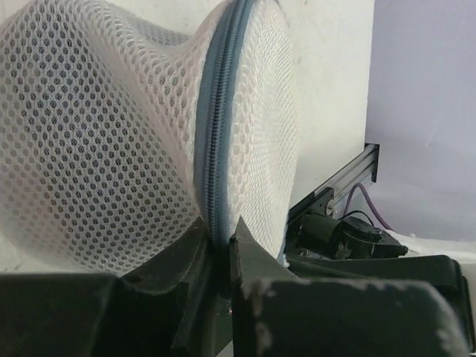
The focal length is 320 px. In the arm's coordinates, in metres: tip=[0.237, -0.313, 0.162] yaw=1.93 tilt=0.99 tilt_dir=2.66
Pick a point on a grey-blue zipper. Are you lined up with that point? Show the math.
Grey-blue zipper: pixel (221, 59)
Where the gripper would land, going straight down: (81, 165)
Error right in the image ≈ -0.016 m (measured in the arm's xy plane; from this camera angle, the point appears right of the landing spot)
Error up in the image ≈ 0.067 m
Image right, in the arm's axes = (cos(yaw), sin(yaw)) = (cos(1.93), sin(1.93)) = (-0.352, 0.936)
Image up, in the arm's axes = (-sin(yaw), cos(yaw)) = (-0.936, -0.352)
Move = error right × image right + error up × image up = -0.016 × (-0.352, 0.936) + 0.067 × (-0.936, -0.352) = (-0.057, -0.039) m
New position = tip + move = (0.237, -0.313) + (-0.057, -0.039) = (0.180, -0.352) m
Length of the move = √((-0.057)² + (-0.039)²) = 0.069 m
Lined up (within 0.02 m)? 0.069 ≥ 0.02, so no
